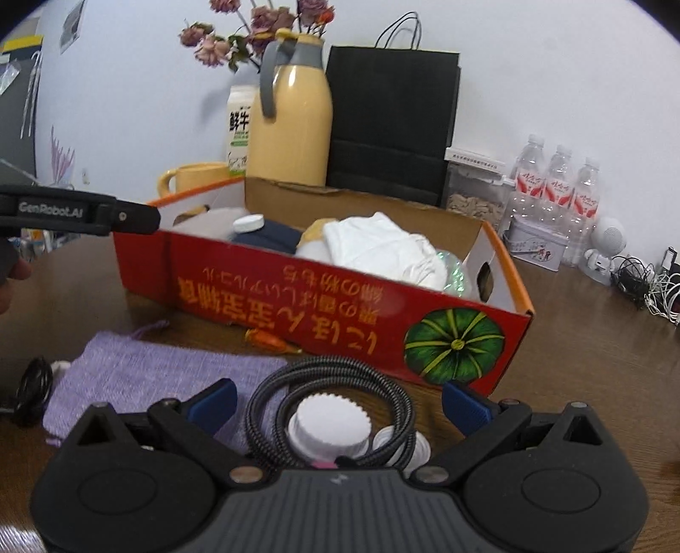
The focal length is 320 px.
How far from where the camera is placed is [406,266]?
0.216 m

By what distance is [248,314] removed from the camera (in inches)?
8.27

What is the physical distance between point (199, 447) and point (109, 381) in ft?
0.446

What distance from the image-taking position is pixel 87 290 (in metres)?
0.244

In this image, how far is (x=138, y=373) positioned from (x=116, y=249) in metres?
0.135

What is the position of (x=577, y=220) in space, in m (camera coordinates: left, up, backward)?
(-0.450, 0.166, -0.461)

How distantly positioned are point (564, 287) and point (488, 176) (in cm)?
21.1

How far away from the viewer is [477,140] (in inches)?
20.66

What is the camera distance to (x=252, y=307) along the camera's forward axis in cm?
20.6

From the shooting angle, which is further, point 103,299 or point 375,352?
point 103,299

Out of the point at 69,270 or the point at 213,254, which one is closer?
the point at 213,254

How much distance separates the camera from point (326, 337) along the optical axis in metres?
0.199

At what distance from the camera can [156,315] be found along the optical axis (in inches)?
8.97

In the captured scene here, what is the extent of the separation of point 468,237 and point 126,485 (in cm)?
38.4

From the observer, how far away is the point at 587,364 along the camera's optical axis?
23.7 centimetres

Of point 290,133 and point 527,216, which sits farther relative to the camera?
point 527,216

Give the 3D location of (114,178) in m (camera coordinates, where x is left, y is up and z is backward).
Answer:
(0.954, 0.545, -1.000)

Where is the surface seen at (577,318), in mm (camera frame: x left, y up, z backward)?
(-300, -15, -318)

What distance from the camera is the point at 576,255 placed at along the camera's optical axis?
50.2 cm

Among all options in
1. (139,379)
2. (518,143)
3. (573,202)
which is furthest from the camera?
(518,143)

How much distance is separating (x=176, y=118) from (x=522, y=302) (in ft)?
3.425

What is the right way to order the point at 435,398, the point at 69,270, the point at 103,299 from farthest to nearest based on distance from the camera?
the point at 69,270, the point at 103,299, the point at 435,398

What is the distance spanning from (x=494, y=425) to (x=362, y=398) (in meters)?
0.114
